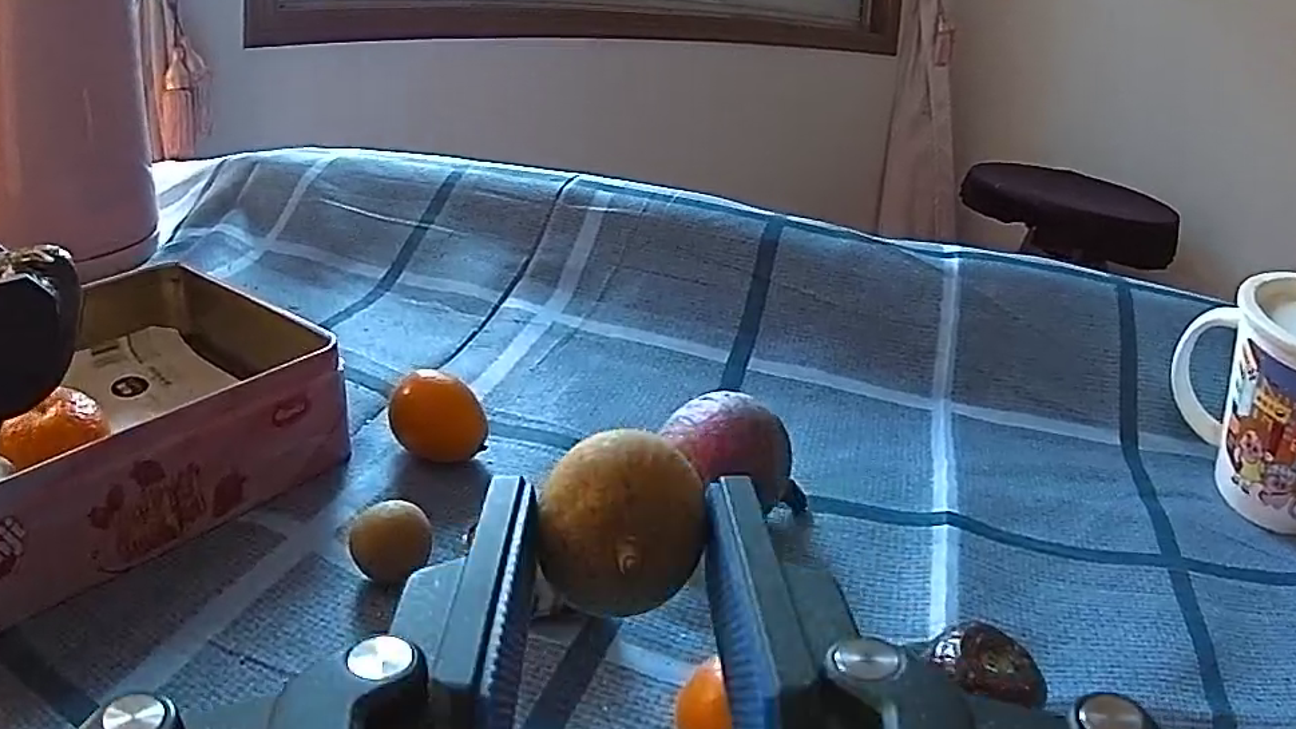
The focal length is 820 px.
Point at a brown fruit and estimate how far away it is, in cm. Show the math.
Location: (621, 511)
Opposite edges: (621, 430), (621, 615)
Size in pixels = 615 - 430 = 185 px
True size ~ 2.7 cm
Distance from the camera = focal length * true size / size in pixels = 820 * 2.7 / 185 = 12.0 cm
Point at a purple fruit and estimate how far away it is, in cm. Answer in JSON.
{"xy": [725, 432], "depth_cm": 27.5}
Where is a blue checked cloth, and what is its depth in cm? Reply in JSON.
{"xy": [934, 391], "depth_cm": 39.4}
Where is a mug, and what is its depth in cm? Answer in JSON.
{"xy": [1283, 420], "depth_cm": 26.4}
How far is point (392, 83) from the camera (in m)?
1.376
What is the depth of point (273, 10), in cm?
119.6
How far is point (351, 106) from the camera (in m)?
1.339
